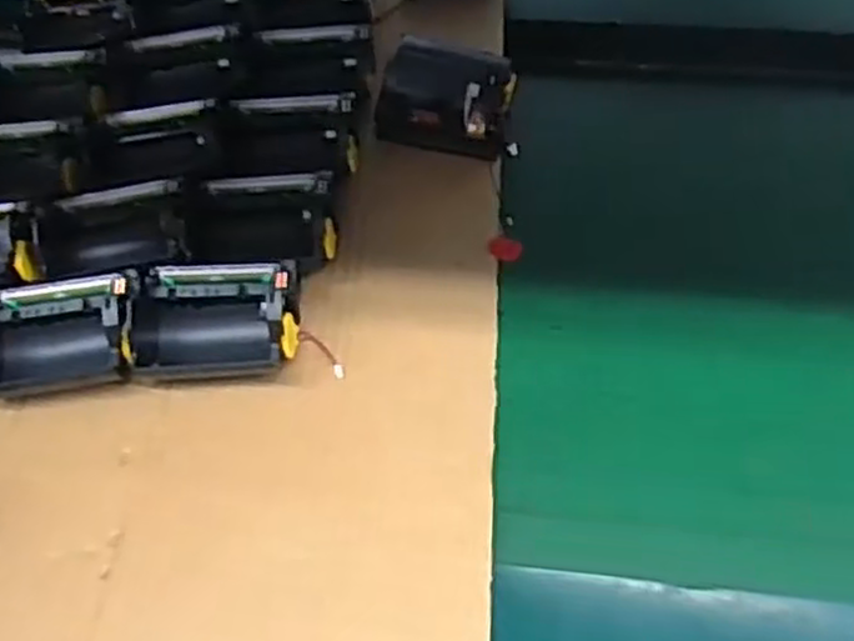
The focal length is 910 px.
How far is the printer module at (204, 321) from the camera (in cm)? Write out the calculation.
Opposite edges: (131, 321), (299, 321)
Real span ≈ 7.7 cm
Span in the image = 299 - 131 = 168 px
Depth = focal length × real span / span in the image = 910 × 7.7 / 168 = 41.7 cm
